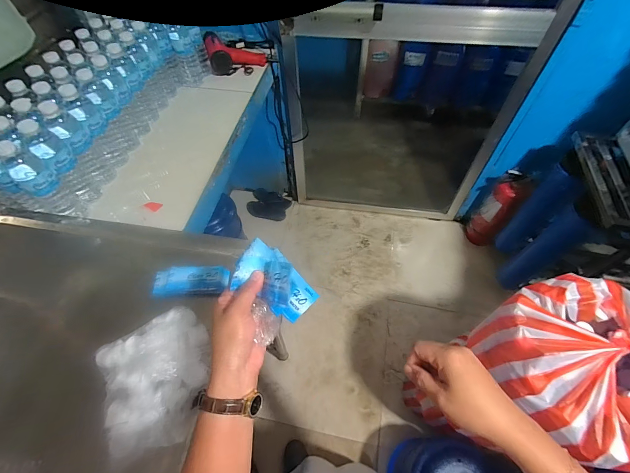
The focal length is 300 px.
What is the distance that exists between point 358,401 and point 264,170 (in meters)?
1.289

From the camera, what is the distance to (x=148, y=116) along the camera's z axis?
90.1 cm

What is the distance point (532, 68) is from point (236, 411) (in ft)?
4.349

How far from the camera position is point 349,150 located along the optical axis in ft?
7.403

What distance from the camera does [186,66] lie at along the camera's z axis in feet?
3.322

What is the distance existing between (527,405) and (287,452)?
3.006ft

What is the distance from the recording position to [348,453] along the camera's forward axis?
1.142m

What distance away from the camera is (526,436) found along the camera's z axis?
0.287 m

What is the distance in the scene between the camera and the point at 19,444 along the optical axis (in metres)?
0.462

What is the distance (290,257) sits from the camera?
5.092 ft

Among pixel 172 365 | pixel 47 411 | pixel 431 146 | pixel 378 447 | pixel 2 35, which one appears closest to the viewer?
pixel 172 365

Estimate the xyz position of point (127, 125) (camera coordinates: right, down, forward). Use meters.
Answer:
(-0.512, -0.304, 0.828)

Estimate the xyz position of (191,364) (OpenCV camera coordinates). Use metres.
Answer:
(-0.190, 0.196, 0.465)

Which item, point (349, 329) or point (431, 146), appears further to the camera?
point (431, 146)

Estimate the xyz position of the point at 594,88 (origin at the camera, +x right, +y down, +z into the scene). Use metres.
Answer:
(0.957, -0.507, 1.038)

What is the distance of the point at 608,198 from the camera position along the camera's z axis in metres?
0.883

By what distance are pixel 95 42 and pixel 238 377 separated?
3.134 feet

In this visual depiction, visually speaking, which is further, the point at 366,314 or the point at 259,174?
the point at 259,174

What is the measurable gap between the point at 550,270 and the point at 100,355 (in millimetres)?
1617

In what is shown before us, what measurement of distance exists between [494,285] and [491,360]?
104.4cm

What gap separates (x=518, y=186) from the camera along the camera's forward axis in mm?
1353

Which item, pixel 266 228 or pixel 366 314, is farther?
pixel 266 228

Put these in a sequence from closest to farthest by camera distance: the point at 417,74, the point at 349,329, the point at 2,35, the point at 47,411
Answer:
the point at 47,411 → the point at 2,35 → the point at 349,329 → the point at 417,74
